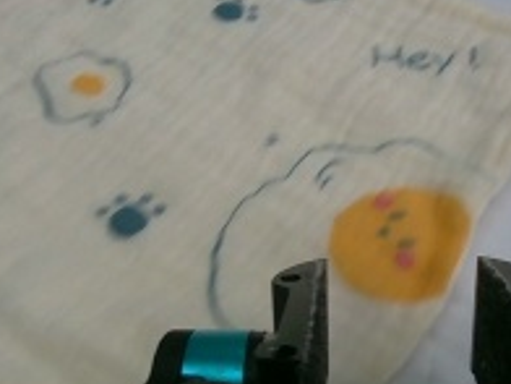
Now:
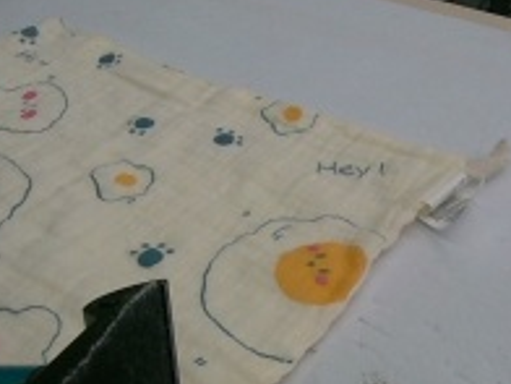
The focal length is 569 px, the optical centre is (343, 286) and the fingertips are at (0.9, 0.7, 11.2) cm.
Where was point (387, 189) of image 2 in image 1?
[485, 93]
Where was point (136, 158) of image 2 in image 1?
[102, 45]
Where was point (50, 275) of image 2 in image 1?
out of view
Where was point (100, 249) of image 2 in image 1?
[50, 207]
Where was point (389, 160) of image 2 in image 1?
[485, 43]
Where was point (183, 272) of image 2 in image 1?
[182, 247]
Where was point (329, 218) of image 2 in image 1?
[400, 144]
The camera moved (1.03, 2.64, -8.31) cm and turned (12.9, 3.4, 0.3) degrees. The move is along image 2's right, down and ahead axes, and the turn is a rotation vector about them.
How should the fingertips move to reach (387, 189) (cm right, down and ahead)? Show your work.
Match in image 1: (485, 93)
Lens distortion: small
Without the rotation = (485, 93) rotated by (-12.9, -3.4, -0.3) degrees = (443, 229)
Parallax in x = 443 - 387 = 56 px
Pixels from centre = 443 - 343 = 100 px
Depth = (focal length × move right - pixels from centre × move ahead) / parallax = (569 × 1.03 - 100 × (-8.31)) / 56 = (586.07 - (-831)) / 56 = 1417.07 / 56 = 25.3 cm
Right of the camera = (x - centre x) × depth / focal length = (387 - 343) × 25.3 / 569 = 2.0 cm
Down from the camera = (y - centre y) × depth / focal length = (189 - 286) × 25.3 / 569 = -4.3 cm
From the fingertips = (right, down, depth) - fingertips = (2.0, -4.3, 25.3) - (0.9, 0.7, 11.2) = (1.1, -5.0, 14.1) cm
Between the fingers? no
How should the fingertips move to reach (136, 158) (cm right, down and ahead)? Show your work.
Match in image 1: (102, 45)
Lens distortion: small
Without the rotation = (102, 45) rotated by (-12.9, -3.4, -0.3) degrees = (78, 182)
Parallax in x = 78 - 136 = -58 px
Pixels from centre = 78 - 343 = -265 px
Depth = (focal length × move right - pixels from centre × move ahead) / parallax = (569 × 1.03 - (-265) × (-8.31)) / (-58) = (586.07 - 2202.15) / (-58) = -1616.08 / (-58) = 27.9 cm
Right of the camera = (x - centre x) × depth / focal length = (136 - 343) × 27.9 / 569 = -10.1 cm
Down from the camera = (y - centre y) × depth / focal length = (158 - 286) × 27.9 / 569 = -6.3 cm
From the fingertips = (right, down, depth) - fingertips = (-10.1, -6.3, 27.9) - (0.9, 0.7, 11.2) = (-11.0, -7.0, 16.7) cm
Between the fingers? no
